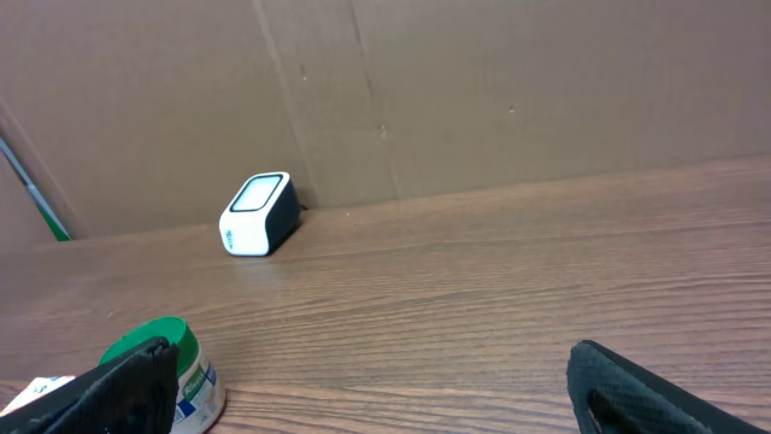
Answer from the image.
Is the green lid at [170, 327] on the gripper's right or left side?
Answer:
Left.
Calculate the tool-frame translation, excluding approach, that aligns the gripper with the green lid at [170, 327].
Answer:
Left 17.2 cm, down 14.1 cm.
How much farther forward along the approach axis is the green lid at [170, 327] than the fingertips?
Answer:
Around 17.5 cm.
